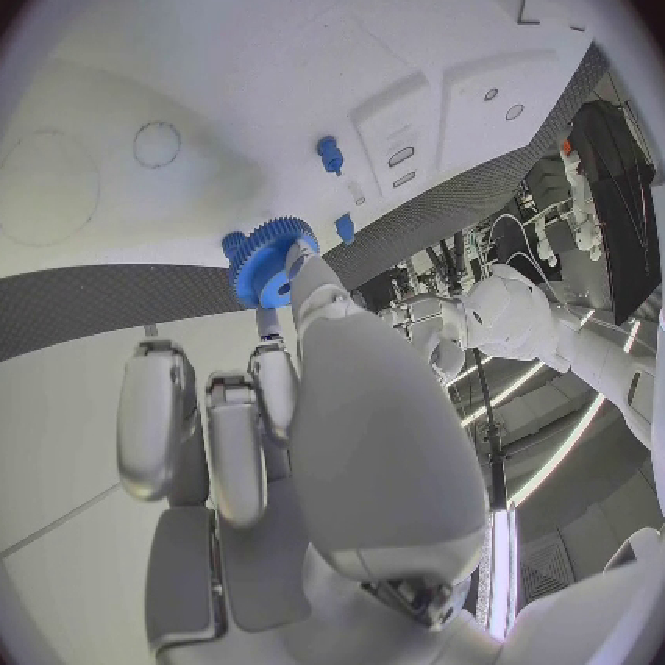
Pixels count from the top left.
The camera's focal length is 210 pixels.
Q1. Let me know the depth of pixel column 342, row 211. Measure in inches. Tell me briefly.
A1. Around 8.5 in.

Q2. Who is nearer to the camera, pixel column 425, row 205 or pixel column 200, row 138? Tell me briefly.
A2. It's pixel column 200, row 138.

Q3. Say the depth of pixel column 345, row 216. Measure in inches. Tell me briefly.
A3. Pixel column 345, row 216 sits about 8.8 in away.

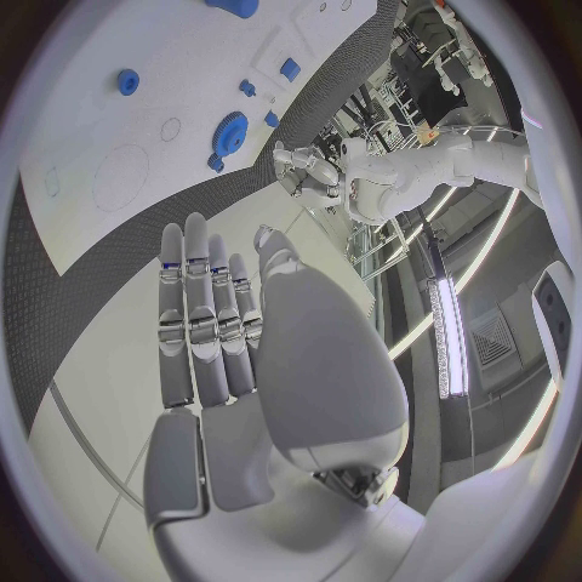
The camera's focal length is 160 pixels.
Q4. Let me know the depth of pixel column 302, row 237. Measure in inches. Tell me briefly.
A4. Around 51.1 in.

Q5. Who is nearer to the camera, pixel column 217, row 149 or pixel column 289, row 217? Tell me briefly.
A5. It's pixel column 217, row 149.

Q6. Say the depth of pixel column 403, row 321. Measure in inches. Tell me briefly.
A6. Pixel column 403, row 321 sits about 83.5 in away.

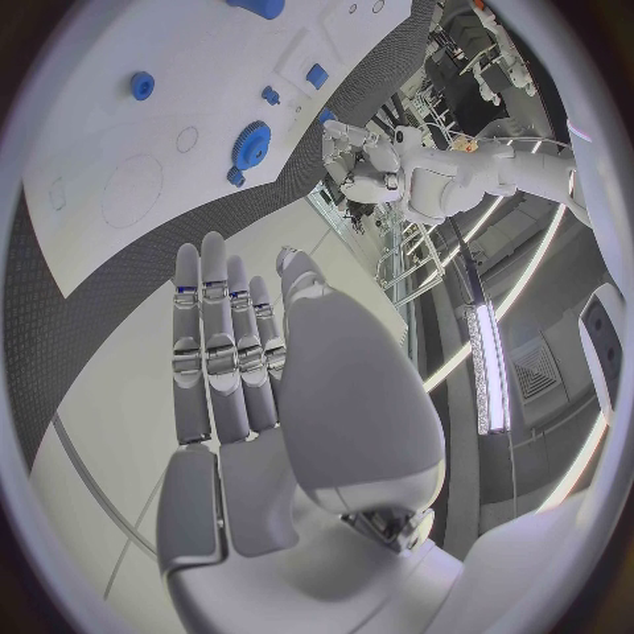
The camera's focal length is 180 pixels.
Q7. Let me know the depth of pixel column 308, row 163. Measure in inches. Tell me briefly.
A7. Around 16.7 in.

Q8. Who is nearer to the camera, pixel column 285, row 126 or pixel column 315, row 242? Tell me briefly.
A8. It's pixel column 285, row 126.

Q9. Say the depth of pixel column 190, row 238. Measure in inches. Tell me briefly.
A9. Pixel column 190, row 238 sits about 9.8 in away.

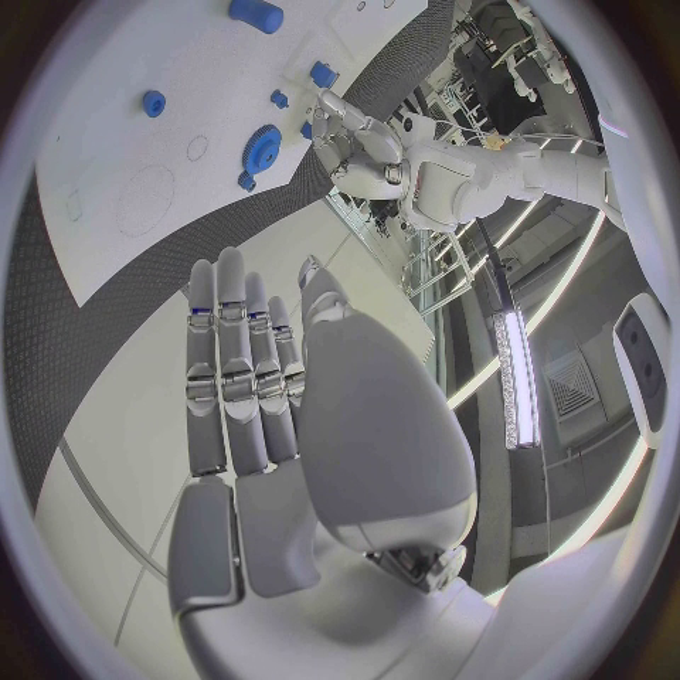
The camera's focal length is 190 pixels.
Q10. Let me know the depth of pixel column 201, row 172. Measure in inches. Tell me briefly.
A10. Around 5.9 in.

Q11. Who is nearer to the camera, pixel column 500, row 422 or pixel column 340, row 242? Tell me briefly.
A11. It's pixel column 340, row 242.

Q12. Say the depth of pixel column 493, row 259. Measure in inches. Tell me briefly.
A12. Pixel column 493, row 259 sits about 21.0 in away.

